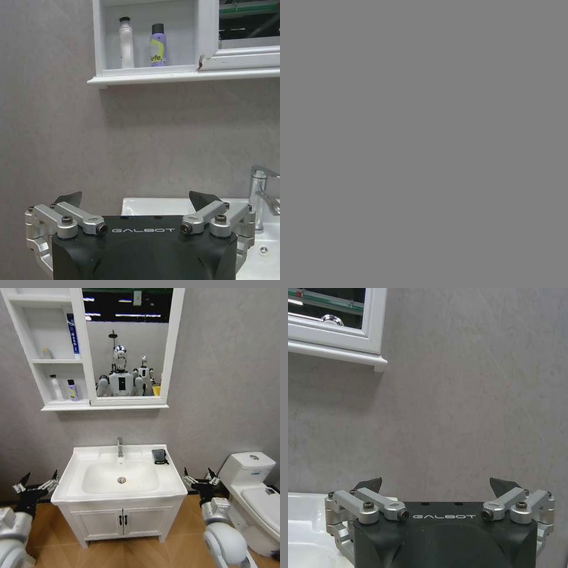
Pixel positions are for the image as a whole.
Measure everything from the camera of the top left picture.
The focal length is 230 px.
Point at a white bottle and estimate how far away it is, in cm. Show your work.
Pixel: (126, 44)
Opposite edges: (124, 17), (128, 68)
Size in the image = √((128 − 124)² + (68 − 17)²) = 51 px
Actual size ≈ 13.7 cm
Depth = focal length × actual size ÷ size in the image = 230 × 13.7 ÷ 51 = 61.8 cm
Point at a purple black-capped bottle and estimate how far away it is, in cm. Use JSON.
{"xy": [158, 46], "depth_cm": 59.7}
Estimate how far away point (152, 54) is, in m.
0.613
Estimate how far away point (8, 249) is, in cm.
83.3
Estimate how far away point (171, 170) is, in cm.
72.6
